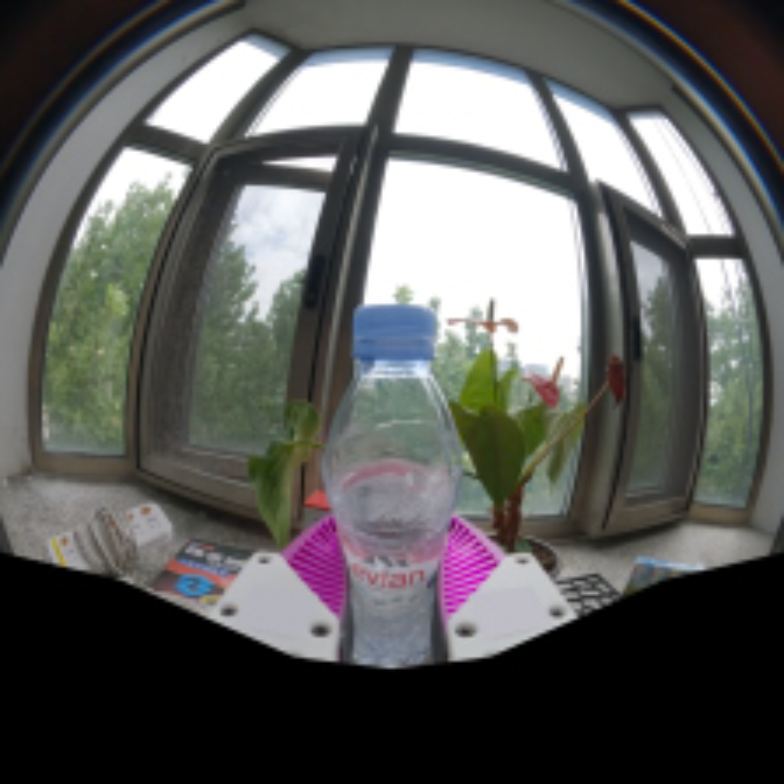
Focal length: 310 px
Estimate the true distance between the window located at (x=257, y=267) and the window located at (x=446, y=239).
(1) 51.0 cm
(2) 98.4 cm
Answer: 1
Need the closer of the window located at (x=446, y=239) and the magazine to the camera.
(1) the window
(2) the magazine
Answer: 2
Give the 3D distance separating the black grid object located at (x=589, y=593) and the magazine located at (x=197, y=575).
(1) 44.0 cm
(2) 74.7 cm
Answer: 2
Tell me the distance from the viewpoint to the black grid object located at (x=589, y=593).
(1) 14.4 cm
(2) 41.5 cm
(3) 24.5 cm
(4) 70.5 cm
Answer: 2
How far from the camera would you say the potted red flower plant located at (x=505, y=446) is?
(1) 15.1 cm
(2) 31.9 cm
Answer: 2
